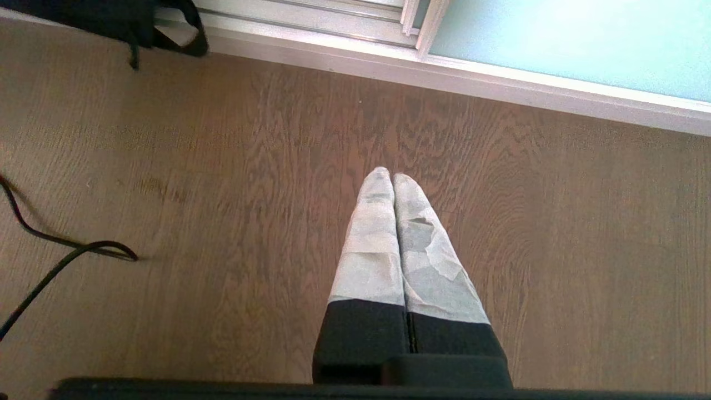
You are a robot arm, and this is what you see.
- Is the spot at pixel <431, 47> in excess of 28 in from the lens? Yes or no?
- No.
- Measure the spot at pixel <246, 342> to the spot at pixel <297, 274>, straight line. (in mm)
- About 125 mm.
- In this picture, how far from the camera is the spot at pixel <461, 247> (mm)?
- About 571 mm.
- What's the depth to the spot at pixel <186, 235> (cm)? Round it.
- About 55 cm.
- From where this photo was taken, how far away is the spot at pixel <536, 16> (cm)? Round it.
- About 42 cm.
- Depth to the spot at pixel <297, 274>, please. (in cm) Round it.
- About 55 cm.
